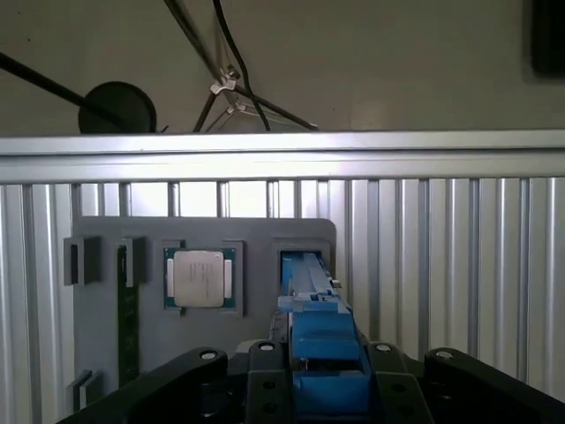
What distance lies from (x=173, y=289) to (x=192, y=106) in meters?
0.930

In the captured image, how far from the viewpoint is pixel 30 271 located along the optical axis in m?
0.278

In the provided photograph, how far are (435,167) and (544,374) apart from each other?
0.189m

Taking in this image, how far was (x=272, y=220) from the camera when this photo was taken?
0.892ft

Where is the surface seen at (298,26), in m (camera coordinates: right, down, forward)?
(0.052, -0.591, 1.079)

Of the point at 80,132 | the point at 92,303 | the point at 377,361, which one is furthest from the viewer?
the point at 80,132

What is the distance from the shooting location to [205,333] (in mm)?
272

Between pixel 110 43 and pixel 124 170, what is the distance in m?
1.028

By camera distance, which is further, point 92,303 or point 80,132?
point 80,132

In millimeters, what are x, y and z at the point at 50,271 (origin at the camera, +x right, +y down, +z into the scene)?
(-186, 44, 278)

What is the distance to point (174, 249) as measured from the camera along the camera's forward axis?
264mm

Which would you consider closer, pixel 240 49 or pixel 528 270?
pixel 528 270

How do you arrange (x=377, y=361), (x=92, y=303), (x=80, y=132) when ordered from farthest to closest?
(x=80, y=132), (x=92, y=303), (x=377, y=361)

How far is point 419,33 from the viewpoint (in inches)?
42.64

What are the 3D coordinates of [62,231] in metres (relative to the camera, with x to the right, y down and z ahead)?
(-0.176, 0.012, 0.278)

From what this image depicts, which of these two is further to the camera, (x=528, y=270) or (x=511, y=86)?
(x=511, y=86)

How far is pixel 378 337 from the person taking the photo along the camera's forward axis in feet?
0.913

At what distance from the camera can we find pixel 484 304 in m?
0.280

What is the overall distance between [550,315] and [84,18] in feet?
4.416

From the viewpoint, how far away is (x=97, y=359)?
0.892ft

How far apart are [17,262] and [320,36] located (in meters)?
1.053

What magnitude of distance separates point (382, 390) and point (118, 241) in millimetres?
217

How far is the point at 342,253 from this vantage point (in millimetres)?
278
